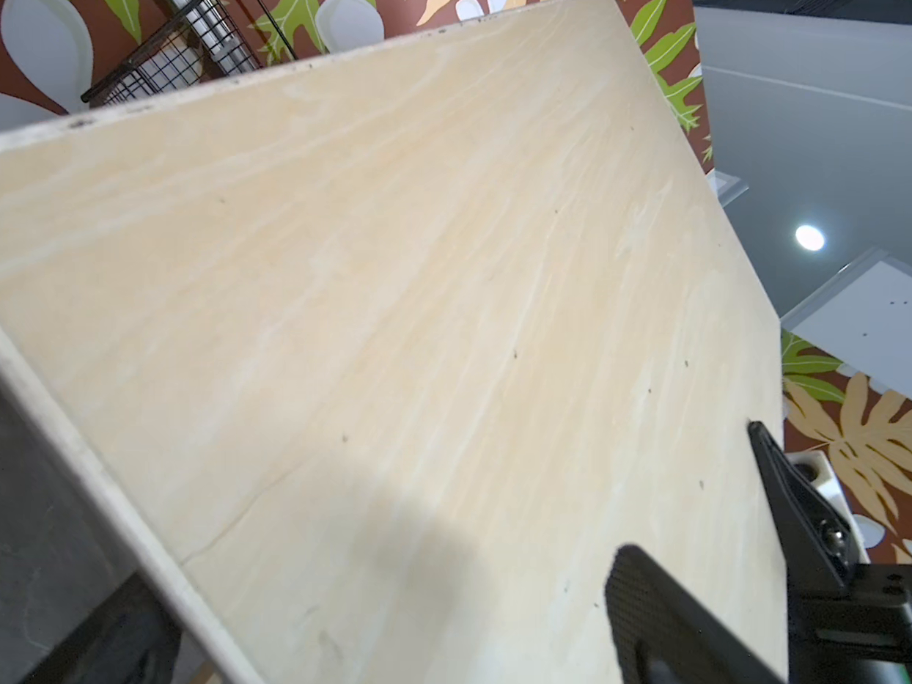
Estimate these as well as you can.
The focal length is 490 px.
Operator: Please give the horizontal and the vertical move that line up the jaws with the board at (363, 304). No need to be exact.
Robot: left 8 millimeters; up 35 millimeters
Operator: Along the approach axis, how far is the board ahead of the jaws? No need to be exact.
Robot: approx. 40 millimeters
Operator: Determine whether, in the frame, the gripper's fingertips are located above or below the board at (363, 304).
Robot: below
